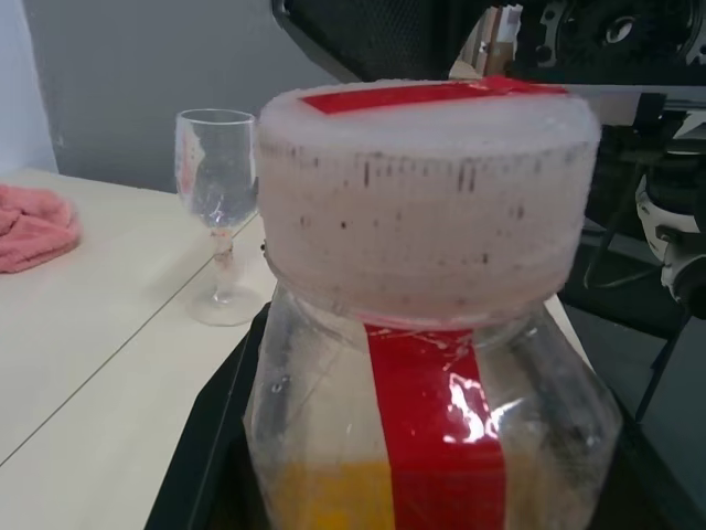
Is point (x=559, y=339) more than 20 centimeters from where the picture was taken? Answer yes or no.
no
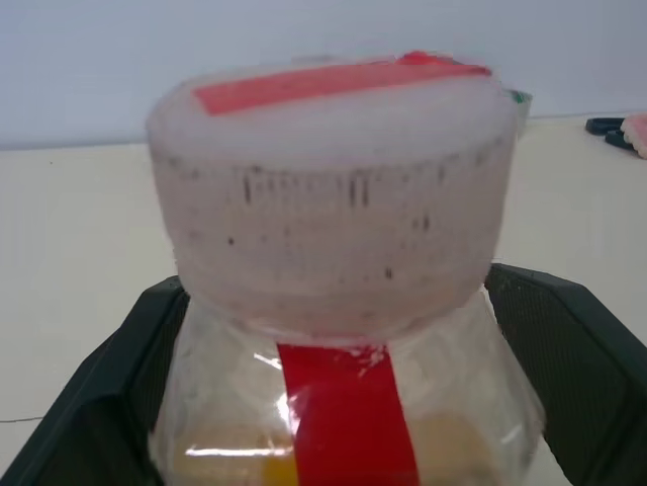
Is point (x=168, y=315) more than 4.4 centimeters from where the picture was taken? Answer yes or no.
yes
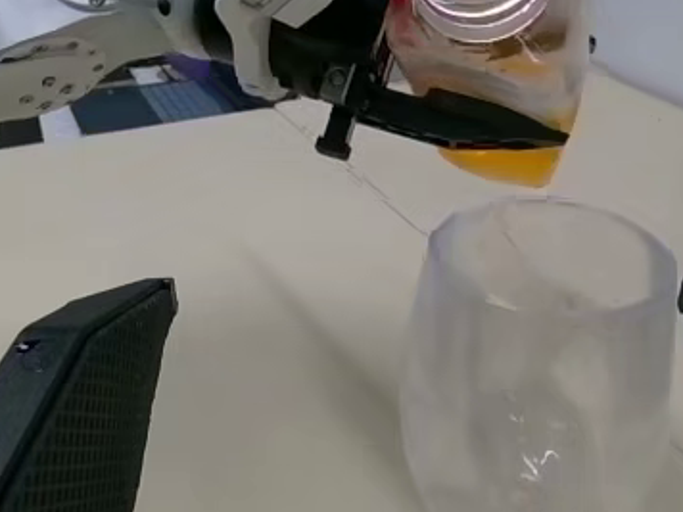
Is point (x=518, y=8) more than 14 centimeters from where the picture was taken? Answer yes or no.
yes
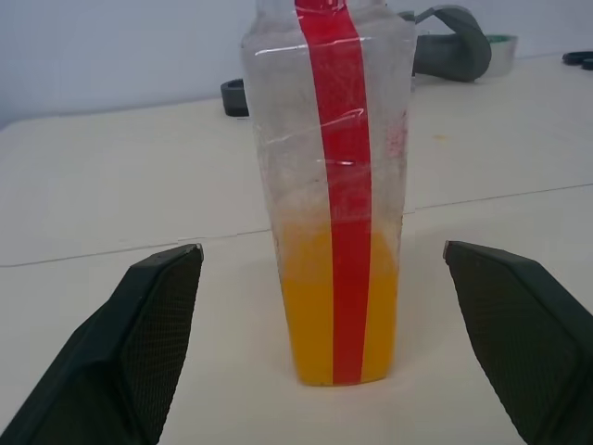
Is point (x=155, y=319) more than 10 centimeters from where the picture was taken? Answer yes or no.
no
